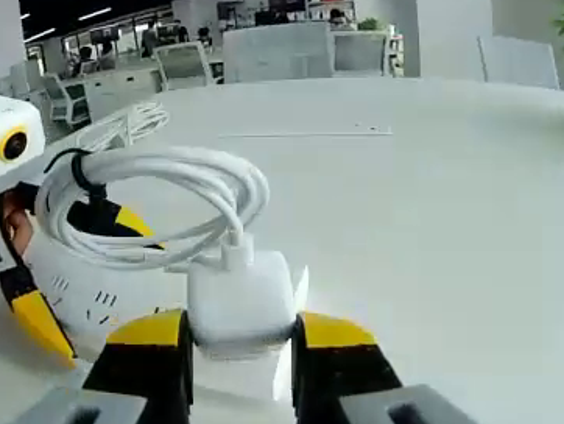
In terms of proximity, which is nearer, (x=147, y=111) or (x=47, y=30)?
(x=147, y=111)

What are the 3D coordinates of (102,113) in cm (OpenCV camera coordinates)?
(-166.7, -90.2, 264.1)

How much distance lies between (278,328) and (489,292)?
183 mm

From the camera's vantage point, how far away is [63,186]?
0.110m

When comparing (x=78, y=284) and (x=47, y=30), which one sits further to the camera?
(x=47, y=30)

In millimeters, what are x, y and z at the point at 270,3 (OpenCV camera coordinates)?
(-100, -3123, 4272)

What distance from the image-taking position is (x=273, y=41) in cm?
118.4

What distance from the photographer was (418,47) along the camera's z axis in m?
2.167

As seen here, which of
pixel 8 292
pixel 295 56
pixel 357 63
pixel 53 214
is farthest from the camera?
pixel 357 63

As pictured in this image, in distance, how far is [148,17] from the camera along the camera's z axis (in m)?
4.209

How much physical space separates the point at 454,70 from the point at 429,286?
101.30 inches

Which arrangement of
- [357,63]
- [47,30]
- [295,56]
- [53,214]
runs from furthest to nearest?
[47,30] → [357,63] → [295,56] → [53,214]

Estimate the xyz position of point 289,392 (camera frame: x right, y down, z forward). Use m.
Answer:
(0.006, 0.097, 0.159)

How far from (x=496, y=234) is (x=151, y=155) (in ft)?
0.934

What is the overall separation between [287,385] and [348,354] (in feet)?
0.305

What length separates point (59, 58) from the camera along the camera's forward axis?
405.2cm

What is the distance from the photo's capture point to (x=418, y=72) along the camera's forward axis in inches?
89.84

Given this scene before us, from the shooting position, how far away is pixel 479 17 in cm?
187.0

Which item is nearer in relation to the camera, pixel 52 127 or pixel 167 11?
pixel 52 127

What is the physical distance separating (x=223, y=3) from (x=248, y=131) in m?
4.804

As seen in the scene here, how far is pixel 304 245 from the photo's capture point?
0.890 feet

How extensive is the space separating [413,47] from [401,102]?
209.1 centimetres

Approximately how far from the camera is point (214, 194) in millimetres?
108
